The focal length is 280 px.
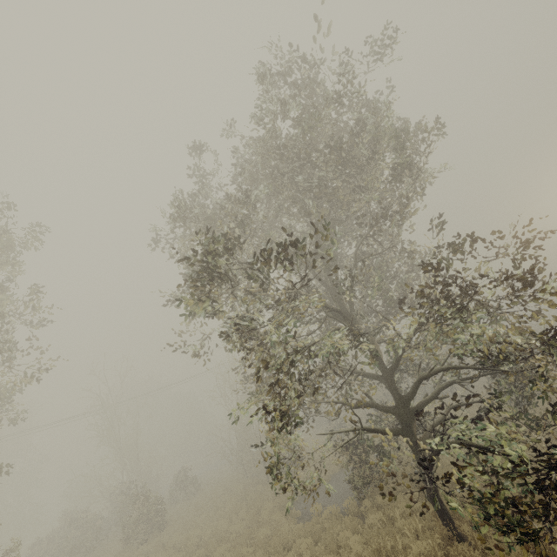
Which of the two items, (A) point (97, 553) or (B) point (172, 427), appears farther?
(B) point (172, 427)

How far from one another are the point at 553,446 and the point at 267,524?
13.7 m

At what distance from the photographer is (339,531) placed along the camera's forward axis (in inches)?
421

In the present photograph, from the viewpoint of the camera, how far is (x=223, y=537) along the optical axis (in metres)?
13.3

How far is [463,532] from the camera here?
798cm

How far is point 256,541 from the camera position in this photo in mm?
11664

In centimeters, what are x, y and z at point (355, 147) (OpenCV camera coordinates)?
(239, -407, 865)

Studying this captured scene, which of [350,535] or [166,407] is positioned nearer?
[350,535]

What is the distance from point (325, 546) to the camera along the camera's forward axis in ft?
33.8

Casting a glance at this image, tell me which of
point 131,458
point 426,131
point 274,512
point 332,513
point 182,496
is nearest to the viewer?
point 426,131

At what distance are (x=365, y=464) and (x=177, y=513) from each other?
704 inches

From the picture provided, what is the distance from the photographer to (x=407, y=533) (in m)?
8.55

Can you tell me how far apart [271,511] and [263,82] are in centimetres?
1961

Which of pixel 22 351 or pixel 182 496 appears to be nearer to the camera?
pixel 22 351

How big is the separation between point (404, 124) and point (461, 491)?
11.0 metres

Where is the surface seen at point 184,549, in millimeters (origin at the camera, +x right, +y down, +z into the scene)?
(-5014, 14396, 14789)

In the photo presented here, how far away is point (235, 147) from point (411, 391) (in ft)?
32.9

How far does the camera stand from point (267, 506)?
15.8 m

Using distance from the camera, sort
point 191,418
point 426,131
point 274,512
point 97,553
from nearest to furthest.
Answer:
point 426,131 < point 274,512 < point 97,553 < point 191,418
